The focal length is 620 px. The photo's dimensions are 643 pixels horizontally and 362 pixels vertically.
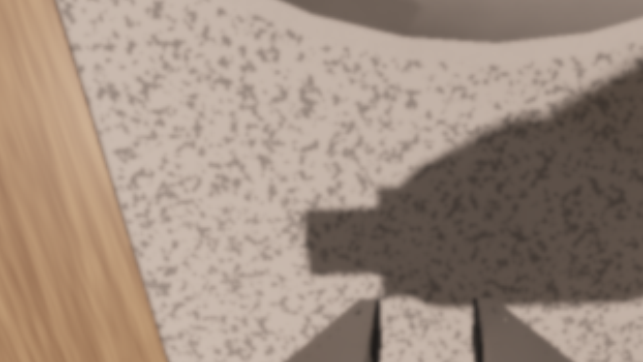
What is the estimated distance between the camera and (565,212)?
5.34 inches

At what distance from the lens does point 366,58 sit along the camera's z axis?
0.128 metres

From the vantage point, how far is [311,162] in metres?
0.139

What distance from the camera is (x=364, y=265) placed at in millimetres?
148

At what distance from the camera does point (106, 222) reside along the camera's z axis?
5.92 inches

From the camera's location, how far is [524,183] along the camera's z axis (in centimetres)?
13.4

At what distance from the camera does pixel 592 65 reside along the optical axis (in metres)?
0.122

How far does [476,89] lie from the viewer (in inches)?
5.03
